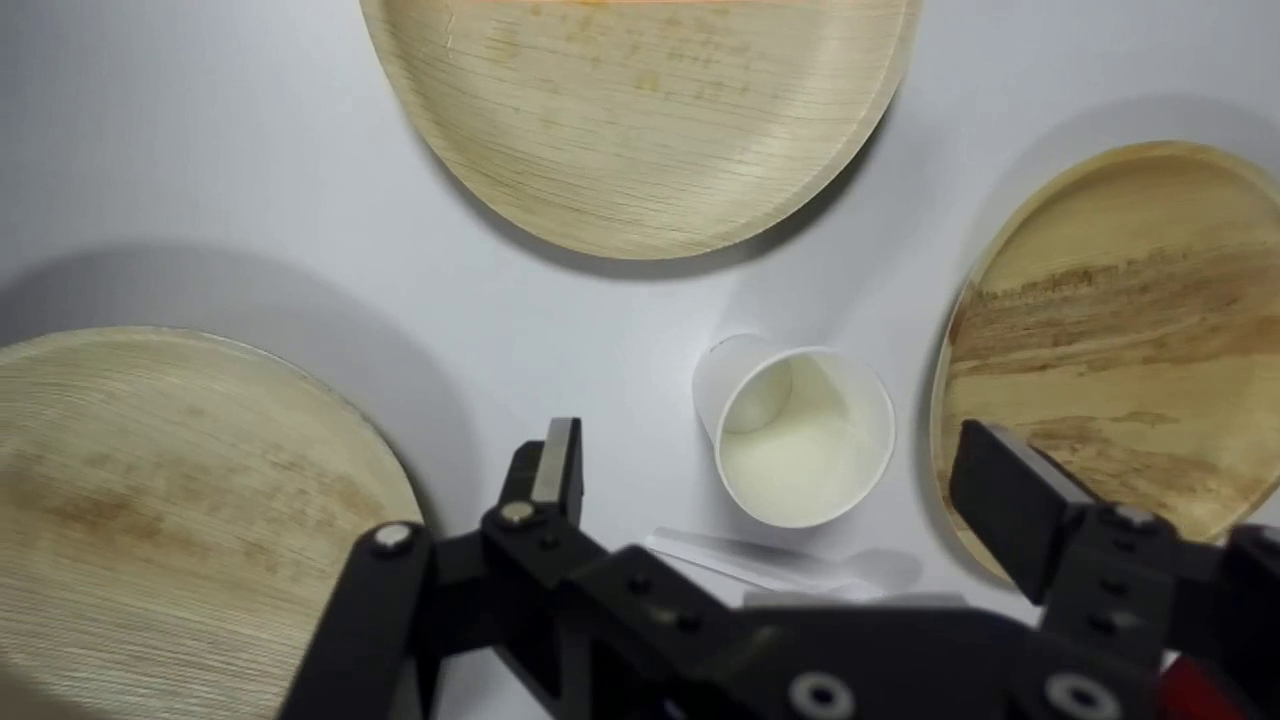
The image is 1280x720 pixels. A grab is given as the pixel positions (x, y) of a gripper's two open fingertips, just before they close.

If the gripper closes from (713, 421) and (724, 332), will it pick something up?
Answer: No

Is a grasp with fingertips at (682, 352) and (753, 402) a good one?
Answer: Yes

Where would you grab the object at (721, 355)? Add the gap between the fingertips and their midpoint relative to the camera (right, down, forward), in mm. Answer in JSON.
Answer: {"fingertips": [[678, 348], [772, 394]], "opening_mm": 49, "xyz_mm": [43, 6, 302]}

